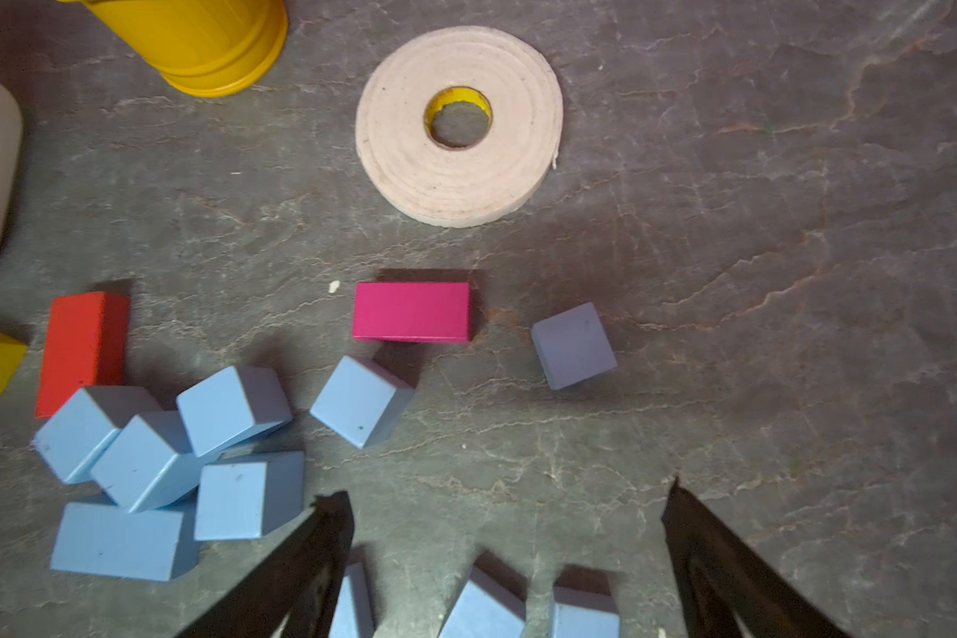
If the gripper's shell got scuffed by the blue block @ x=80, y=430, which side, right or left in the camera's view, would the scuff most likely be on?
Answer:
left
Between saying the red block @ x=86, y=333 is on the photo's right and saying it is on the photo's left, which is accurate, the first or the second?
Answer:
the second
If the column index for the red block @ x=86, y=333 were accidentally copied from the skewed blue cube @ x=232, y=406, would it be too large or too small, with columns numbered left to right?
Answer:
too large
If you average the pixel positions of the pink block @ x=420, y=313 and the skewed blue cube @ x=232, y=406, is the result to the right or left of the skewed blue cube @ x=232, y=406?
Answer:
right
